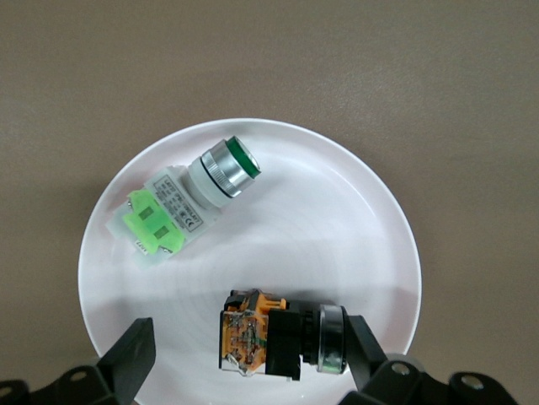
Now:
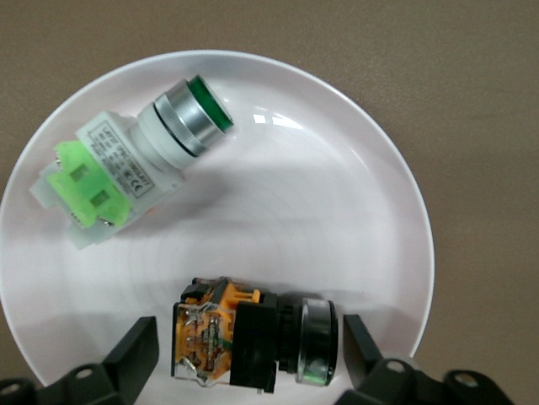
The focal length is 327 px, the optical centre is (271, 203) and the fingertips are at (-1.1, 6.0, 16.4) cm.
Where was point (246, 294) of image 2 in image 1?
[275, 302]
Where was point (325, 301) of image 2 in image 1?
[338, 306]
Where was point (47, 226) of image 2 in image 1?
[115, 251]
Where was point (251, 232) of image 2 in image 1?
[274, 252]
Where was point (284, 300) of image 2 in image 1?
[305, 306]
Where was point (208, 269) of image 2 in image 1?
[240, 282]
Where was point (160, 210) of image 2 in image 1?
[202, 238]
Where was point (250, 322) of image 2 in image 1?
[280, 324]
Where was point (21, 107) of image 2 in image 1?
[94, 159]
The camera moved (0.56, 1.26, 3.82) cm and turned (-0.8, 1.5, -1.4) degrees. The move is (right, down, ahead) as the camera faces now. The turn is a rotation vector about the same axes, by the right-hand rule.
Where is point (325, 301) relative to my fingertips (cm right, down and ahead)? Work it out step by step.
Match in image 1: (338, 306)
Lens distortion: small
Corrected for the turn = (338, 306) rotated by (0.8, -1.5, 1.4) degrees = (326, 302)
Disparity in x = 326 - 325 = 1 px, too small to triangulate
Estimated depth ≈ 14.5 cm
Right of the camera = (x - centre x) · depth / focal length = (325 - 271) · 14.5 / 327 = 2.4 cm
Down from the camera = (y - centre y) · depth / focal length = (301 - 203) · 14.5 / 327 = 4.3 cm
From the fingertips = (right, down, depth) - fingertips = (2.4, 4.3, 14.5) - (-1.1, 6.0, 16.4) = (3.5, -1.7, -1.9) cm
Would the fingertips close on that exact spot? maybe
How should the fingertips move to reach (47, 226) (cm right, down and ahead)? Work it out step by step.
Match in image 1: (115, 251)
Lens distortion: small
Corrected for the turn = (115, 251) rotated by (0.8, -1.5, 1.4) degrees = (104, 243)
Disparity in x = 104 - 47 = 57 px
Pixels from centre = 104 - 271 = -167 px
Depth = (focal length · move right - pixels from centre · move ahead) / disparity = (327 · 0.56 - (-167) · 3.82) / 57 = (183.12 - (-637.94)) / 57 = 821.06 / 57 = 14.4 cm
Right of the camera = (x - centre x) · depth / focal length = (47 - 271) · 14.4 / 327 = -9.9 cm
Down from the camera = (y - centre y) · depth / focal length = (226 - 203) · 14.4 / 327 = 1.0 cm
From the fingertips = (right, down, depth) - fingertips = (-9.9, 1.0, 14.4) - (-1.1, 6.0, 16.4) = (-8.8, -5.0, -2.0) cm
Would the fingertips close on that exact spot? no
